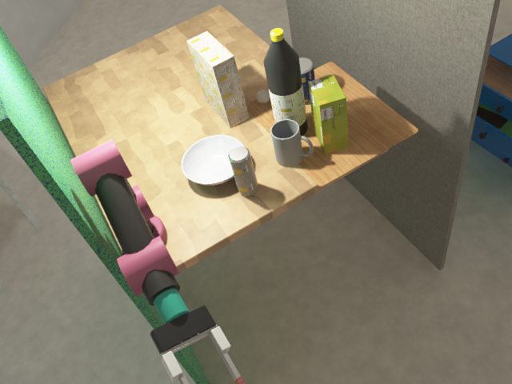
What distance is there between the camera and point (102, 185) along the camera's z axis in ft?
3.22

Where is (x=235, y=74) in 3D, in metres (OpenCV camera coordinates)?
(-0.055, -0.316, 1.344)

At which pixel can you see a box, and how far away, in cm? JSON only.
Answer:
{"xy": [218, 78], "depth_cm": 132.5}

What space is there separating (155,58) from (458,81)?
3.267 feet

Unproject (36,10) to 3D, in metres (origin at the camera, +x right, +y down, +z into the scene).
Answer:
(-1.599, -1.325, 3.655)

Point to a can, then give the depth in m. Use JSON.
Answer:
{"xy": [243, 170], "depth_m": 1.205}

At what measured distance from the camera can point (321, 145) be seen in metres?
1.34

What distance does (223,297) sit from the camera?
2163 mm

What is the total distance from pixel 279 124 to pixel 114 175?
0.48 m

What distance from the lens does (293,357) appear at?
76.49 inches

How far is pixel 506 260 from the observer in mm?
2043

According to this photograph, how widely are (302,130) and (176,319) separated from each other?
0.67m

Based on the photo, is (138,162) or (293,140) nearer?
(293,140)

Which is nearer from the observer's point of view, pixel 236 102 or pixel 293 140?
pixel 293 140

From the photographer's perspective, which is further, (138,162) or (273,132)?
(138,162)

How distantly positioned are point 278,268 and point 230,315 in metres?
0.29

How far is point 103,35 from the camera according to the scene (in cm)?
374.0

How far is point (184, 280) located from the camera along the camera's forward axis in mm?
2252

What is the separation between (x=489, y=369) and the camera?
179.1cm
